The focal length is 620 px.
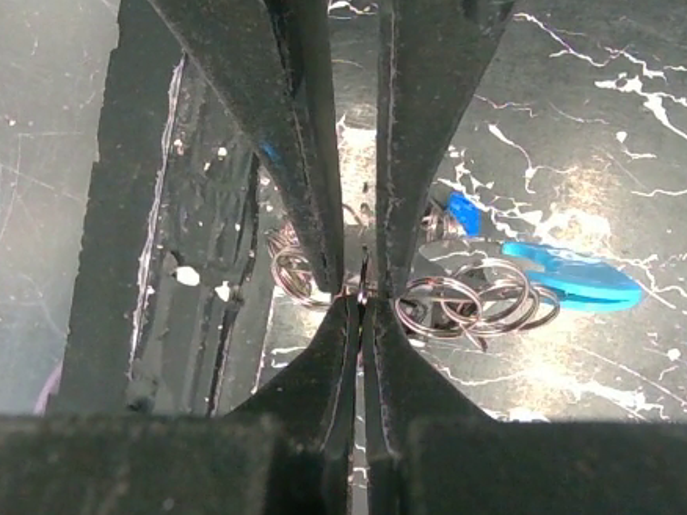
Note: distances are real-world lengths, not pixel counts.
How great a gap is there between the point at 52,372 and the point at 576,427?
1.659ft

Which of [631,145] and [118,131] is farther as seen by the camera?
[118,131]

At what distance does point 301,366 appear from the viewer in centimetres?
9.9

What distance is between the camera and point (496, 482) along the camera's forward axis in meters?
0.031

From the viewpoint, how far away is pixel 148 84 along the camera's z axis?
0.430m

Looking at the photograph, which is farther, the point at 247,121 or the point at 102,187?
the point at 102,187

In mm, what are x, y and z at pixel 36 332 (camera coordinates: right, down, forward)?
(-231, 56, 475)

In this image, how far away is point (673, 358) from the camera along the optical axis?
0.369m

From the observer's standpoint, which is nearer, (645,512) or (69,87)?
(645,512)

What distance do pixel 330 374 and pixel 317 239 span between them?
0.119 ft

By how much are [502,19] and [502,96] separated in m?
0.313

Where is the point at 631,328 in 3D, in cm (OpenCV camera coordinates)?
(17.8, 4.4, 37.3)

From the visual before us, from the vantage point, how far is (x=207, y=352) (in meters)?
0.447

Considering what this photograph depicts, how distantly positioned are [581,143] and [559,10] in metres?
0.082

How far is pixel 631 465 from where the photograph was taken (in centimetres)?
3.2

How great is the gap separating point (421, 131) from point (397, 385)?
1.59 inches

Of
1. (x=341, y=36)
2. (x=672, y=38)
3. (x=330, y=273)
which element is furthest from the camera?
(x=341, y=36)

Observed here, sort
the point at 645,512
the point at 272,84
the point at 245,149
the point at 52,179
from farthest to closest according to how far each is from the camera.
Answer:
the point at 52,179 > the point at 245,149 > the point at 272,84 > the point at 645,512

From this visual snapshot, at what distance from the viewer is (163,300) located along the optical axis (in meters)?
0.448

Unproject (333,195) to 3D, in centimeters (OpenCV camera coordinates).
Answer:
(-0.2, -1.3, 12.5)

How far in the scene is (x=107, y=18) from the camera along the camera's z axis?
0.432m

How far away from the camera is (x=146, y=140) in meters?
0.435

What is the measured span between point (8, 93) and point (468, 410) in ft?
1.576
